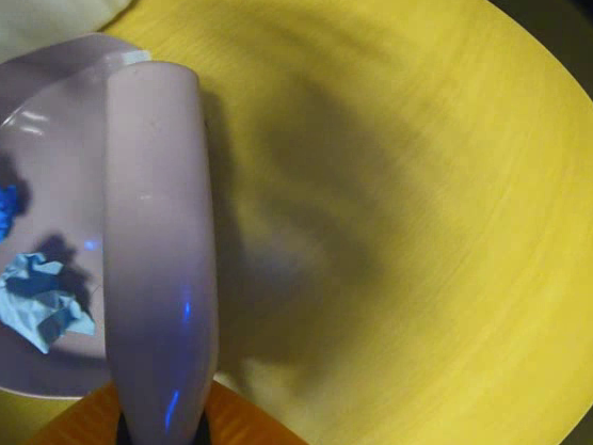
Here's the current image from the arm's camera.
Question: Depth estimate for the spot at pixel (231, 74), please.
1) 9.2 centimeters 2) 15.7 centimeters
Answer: 2

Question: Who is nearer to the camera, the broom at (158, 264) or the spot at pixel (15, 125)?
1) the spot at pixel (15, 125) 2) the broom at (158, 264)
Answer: 2

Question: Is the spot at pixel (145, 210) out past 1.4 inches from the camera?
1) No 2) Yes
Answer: 2

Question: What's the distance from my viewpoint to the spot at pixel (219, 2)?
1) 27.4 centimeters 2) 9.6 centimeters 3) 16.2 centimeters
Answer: 3

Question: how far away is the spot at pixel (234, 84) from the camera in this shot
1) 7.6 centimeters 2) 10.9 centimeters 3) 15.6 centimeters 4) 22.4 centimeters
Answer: 3

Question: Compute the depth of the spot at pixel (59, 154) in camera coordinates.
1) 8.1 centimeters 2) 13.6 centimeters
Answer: 2

